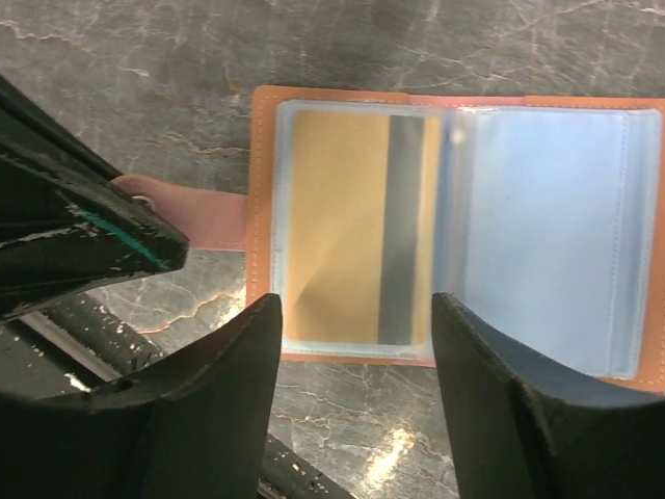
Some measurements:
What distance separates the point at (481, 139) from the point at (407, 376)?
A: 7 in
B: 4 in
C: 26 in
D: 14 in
B: 4 in
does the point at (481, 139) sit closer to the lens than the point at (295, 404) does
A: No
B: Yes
B: Yes
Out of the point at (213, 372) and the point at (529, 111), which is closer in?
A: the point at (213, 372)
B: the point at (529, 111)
A: the point at (213, 372)
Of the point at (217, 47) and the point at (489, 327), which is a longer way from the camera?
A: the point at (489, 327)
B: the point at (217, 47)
B: the point at (217, 47)
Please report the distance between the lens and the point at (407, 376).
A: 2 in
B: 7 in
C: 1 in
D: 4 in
B: 7 in
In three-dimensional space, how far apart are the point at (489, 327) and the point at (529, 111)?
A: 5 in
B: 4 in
B: 4 in
